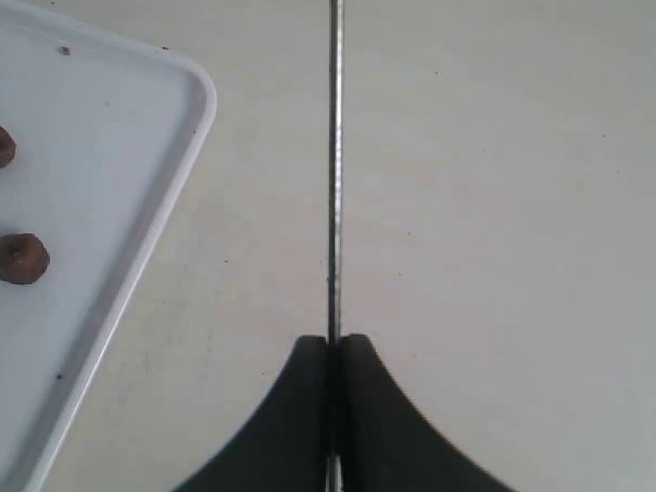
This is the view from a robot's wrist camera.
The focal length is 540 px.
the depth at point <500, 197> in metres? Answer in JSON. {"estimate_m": 0.298}
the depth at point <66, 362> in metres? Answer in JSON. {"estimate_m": 0.268}
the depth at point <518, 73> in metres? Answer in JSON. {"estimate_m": 0.318}
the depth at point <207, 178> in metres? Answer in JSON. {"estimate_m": 0.295}
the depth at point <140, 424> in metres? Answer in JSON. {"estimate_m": 0.263}
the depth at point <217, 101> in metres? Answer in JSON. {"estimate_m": 0.306}
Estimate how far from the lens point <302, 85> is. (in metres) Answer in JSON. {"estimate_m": 0.311}
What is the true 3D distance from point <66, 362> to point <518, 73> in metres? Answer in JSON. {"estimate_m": 0.293}
